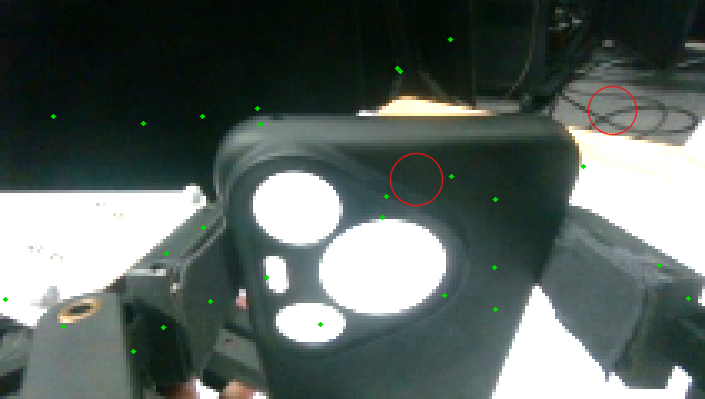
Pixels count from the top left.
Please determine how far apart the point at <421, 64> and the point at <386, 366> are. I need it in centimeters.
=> 156.5cm
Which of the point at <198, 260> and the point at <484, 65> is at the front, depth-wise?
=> The point at <198, 260>
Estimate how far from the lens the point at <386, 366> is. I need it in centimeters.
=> 9.5cm
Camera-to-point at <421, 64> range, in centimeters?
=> 150.7cm
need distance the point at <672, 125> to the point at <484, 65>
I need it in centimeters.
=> 70.0cm
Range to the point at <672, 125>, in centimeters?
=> 130.0cm
